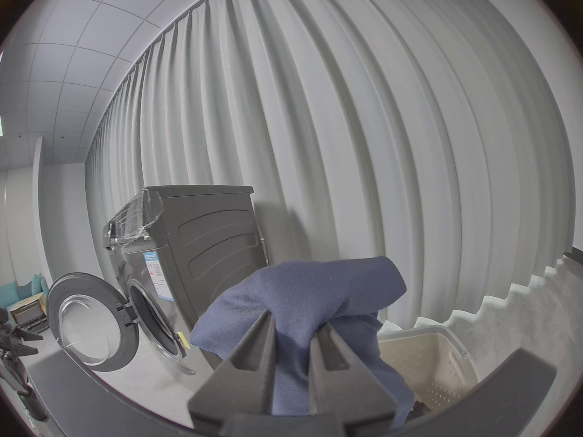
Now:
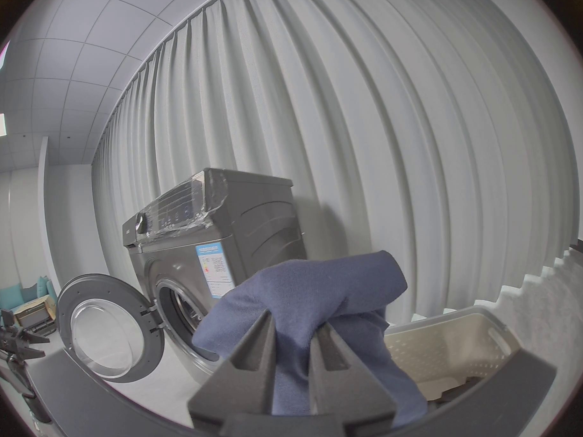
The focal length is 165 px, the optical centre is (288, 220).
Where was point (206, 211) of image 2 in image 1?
[143, 225]
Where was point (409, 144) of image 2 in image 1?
[379, 148]
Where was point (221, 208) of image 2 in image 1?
[156, 222]
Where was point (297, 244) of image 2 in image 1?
[251, 250]
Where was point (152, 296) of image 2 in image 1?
[127, 293]
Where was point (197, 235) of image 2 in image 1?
[143, 243]
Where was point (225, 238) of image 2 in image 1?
[160, 247]
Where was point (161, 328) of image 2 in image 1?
[135, 323]
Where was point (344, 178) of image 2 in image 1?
[308, 184]
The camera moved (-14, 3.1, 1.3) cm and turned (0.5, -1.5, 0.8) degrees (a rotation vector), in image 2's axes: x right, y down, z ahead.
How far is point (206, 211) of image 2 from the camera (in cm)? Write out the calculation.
Match in image 1: (143, 225)
Lens distortion: too large to triangulate
Estimated depth ≈ 25.2 cm
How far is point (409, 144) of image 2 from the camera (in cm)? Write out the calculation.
Match in image 1: (379, 148)
Lens distortion: too large to triangulate
Estimated depth ≈ 57.7 cm
